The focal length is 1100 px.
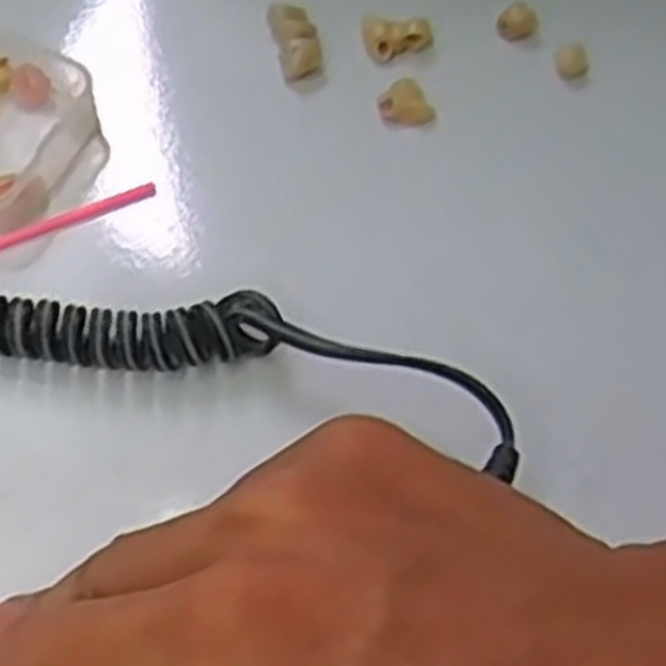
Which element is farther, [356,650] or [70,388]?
[70,388]

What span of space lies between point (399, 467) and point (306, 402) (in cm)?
8.7

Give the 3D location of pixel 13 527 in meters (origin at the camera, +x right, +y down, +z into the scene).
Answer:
(-0.078, 0.047, 0.268)

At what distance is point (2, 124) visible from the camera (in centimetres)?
31.7

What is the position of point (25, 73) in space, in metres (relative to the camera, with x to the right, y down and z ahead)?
(-0.091, -0.077, 0.321)

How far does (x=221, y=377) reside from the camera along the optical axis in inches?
11.30

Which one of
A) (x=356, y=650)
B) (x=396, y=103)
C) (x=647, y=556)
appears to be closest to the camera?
(x=356, y=650)

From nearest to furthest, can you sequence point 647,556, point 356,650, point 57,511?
1. point 356,650
2. point 647,556
3. point 57,511

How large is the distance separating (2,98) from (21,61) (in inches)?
0.50

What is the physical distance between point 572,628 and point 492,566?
16mm

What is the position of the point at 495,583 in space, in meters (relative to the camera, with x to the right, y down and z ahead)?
(0.027, 0.041, 0.185)

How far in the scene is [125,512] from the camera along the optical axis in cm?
27.1

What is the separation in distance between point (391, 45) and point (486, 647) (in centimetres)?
20.5

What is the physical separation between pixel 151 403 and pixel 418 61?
133 mm

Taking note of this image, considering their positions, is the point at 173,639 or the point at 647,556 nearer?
the point at 173,639

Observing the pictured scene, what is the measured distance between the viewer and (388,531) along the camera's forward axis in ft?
0.612

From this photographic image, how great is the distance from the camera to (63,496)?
0.272 m

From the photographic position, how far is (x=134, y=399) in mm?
284

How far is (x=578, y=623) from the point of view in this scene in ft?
0.607

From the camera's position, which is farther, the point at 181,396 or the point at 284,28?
the point at 284,28

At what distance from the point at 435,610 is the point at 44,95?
20.9 cm

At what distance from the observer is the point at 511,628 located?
180 millimetres

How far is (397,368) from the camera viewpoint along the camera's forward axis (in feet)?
0.873
